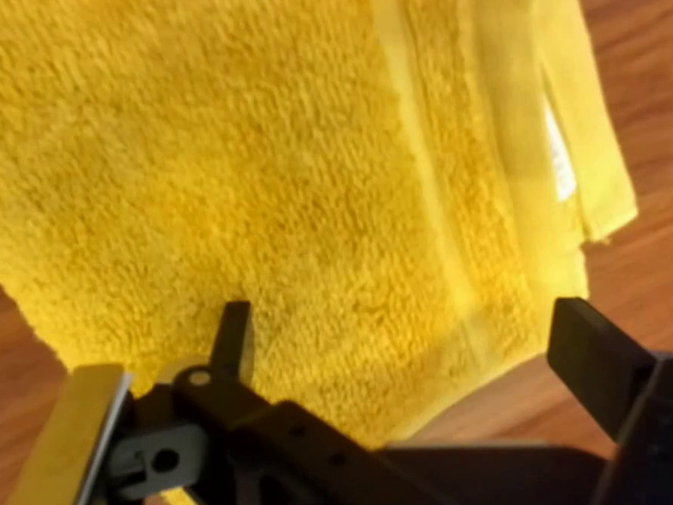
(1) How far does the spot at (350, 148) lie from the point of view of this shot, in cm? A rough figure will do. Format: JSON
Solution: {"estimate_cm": 15}
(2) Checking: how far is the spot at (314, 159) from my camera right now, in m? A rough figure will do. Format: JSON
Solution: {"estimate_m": 0.15}
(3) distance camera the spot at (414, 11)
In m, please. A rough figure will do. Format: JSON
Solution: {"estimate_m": 0.14}
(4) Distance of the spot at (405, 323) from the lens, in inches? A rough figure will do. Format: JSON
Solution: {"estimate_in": 7}
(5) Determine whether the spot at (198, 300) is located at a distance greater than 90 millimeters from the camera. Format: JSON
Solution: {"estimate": true}
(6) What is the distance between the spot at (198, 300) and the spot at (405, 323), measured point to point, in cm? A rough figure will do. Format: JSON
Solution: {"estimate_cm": 6}
